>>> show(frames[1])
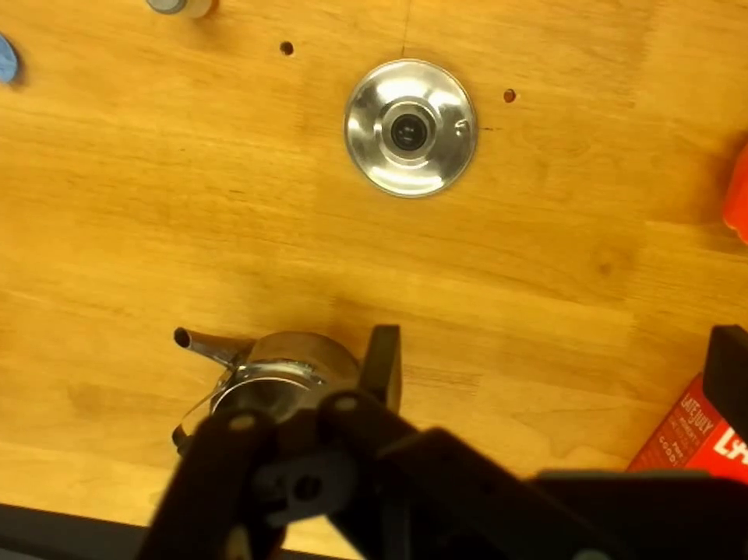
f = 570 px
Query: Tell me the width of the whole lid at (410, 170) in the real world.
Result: It measures about 93 millimetres.
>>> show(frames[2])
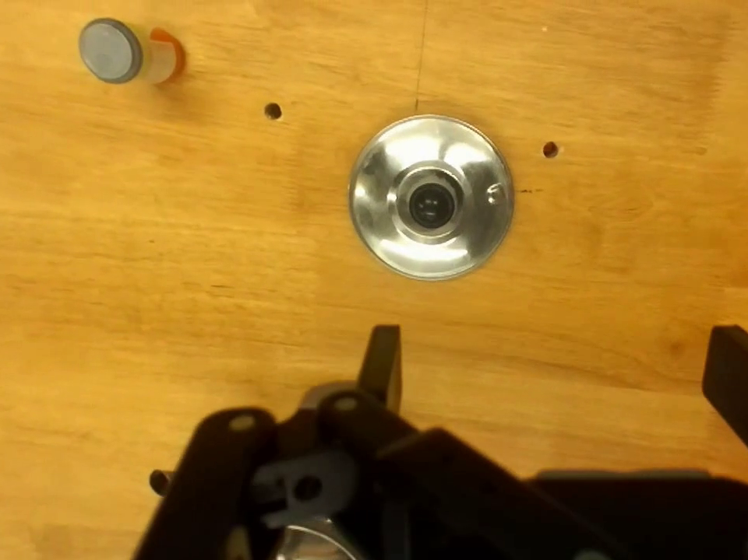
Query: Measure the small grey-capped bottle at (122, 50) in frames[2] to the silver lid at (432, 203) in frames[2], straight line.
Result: My estimate is 165 millimetres.
